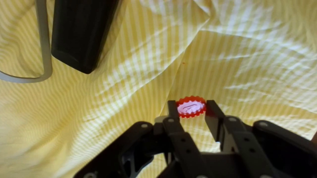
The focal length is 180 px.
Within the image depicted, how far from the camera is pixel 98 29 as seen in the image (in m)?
0.19

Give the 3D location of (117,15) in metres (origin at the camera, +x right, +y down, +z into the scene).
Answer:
(-0.042, -0.076, 0.185)

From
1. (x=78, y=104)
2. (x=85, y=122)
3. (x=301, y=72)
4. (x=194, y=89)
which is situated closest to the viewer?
(x=301, y=72)

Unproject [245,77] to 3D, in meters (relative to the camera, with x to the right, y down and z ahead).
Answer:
(0.096, -0.014, 0.204)

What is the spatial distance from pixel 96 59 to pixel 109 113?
81mm

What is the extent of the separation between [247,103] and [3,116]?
42.3 centimetres

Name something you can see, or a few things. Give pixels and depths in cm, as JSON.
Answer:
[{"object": "red token", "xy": [190, 115], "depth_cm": 16.8}]

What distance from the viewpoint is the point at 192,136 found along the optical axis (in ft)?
0.91

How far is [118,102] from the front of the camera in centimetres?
23.5

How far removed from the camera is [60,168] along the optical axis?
46.8cm

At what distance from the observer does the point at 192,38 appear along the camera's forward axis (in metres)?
0.16

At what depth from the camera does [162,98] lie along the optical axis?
242mm

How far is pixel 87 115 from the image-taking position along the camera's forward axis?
25.2 centimetres

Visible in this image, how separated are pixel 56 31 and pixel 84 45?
3.1 cm

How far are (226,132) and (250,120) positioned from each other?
0.517 feet

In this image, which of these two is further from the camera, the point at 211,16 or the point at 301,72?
the point at 301,72

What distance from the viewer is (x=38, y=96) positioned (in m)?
0.29

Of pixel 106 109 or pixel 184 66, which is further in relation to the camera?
pixel 106 109
